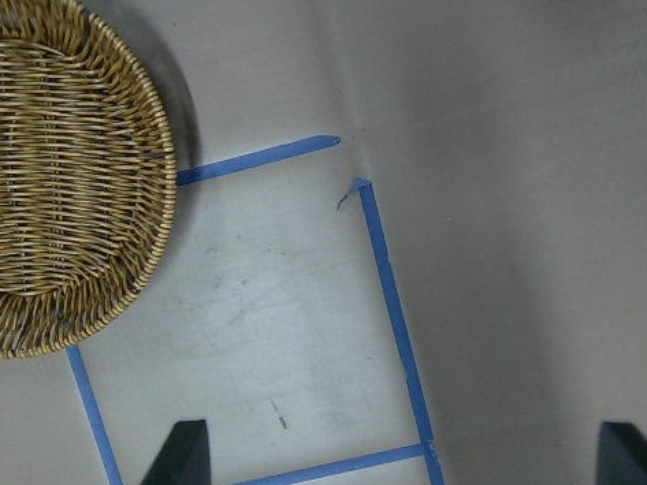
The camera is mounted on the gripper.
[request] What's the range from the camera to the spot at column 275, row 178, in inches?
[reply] about 17.5 inches
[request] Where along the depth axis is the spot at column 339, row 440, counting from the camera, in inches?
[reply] about 19.0 inches
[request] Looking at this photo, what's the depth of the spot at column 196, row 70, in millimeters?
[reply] about 431 millimeters
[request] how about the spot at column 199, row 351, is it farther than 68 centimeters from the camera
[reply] nope
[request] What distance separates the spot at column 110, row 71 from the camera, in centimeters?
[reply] about 41.7 centimeters
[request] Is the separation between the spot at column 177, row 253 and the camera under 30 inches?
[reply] yep
